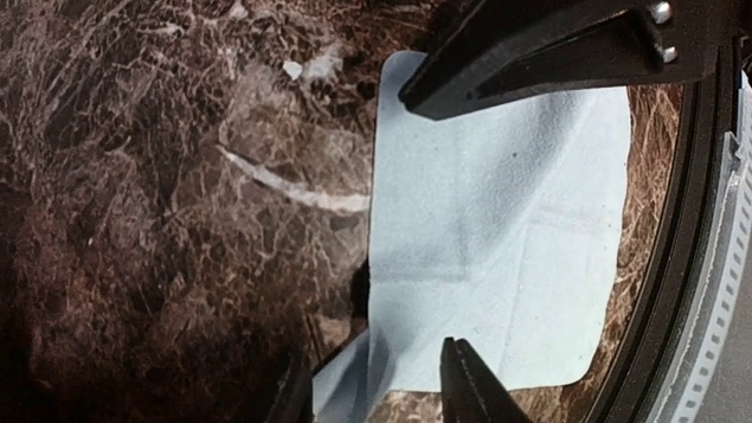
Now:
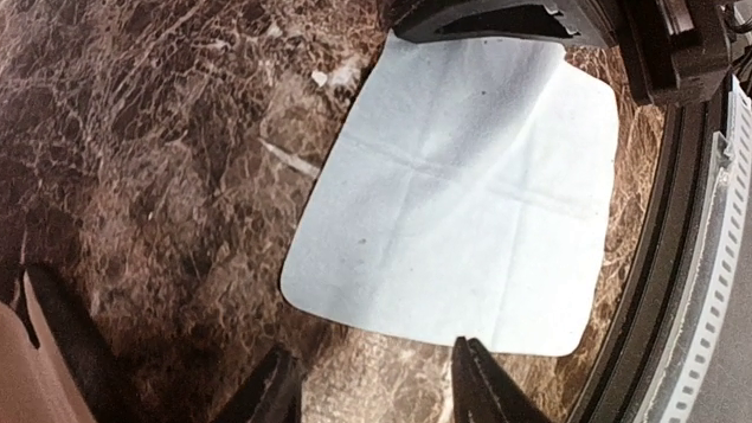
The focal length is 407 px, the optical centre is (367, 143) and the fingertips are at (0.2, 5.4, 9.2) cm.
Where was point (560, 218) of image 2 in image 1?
[571, 236]
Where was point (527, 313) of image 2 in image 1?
[534, 343]
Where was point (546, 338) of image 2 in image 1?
[553, 367]
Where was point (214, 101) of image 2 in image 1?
[163, 99]
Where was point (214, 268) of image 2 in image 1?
[168, 303]
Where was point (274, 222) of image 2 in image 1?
[237, 248]
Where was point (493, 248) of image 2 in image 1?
[497, 278]
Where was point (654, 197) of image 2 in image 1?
[667, 204]
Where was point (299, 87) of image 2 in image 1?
[267, 80]
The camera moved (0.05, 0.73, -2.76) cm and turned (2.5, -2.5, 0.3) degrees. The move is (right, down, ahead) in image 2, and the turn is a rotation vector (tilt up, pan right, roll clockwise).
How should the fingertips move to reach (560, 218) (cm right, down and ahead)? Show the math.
Same point in image 1: (571, 236)
Lens distortion: large, but it mostly cancels out here
Corrected for the turn = (571, 236) rotated by (-2.5, 2.5, -0.3) degrees = (597, 256)
Disparity in y = 256 − 218 = 38 px
Pixels from centre = 256 − 143 = 113 px
Depth = (focal length × move down − pixels from centre × move ahead) ÷ disparity = (407 × 0.73 − 113 × (-2.76)) ÷ 38 = (297.11 − (-311.88)) ÷ 38 = 608.99 ÷ 38 = 16.0 cm
Right of the camera ≈ 8.3 cm
Down from the camera ≈ 3.2 cm
Offset = (right, down, depth) − fingertips = (8.3, 3.2, 16.0) − (0.2, 5.4, 9.2) = (8.1, -2.2, 6.8) cm
Would closing now pinch that exact spot? no
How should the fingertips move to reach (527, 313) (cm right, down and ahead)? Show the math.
Same point in image 1: (534, 343)
Lens distortion: too large to triangulate
Depth by eye ≈ 15.0 cm
Right of the camera ≈ 6.6 cm
Down from the camera ≈ 7.0 cm
Offset = (right, down, depth) − fingertips = (6.6, 7.0, 15.0) − (0.2, 5.4, 9.2) = (6.4, 1.6, 5.8) cm
Would closing now pinch that exact spot? no
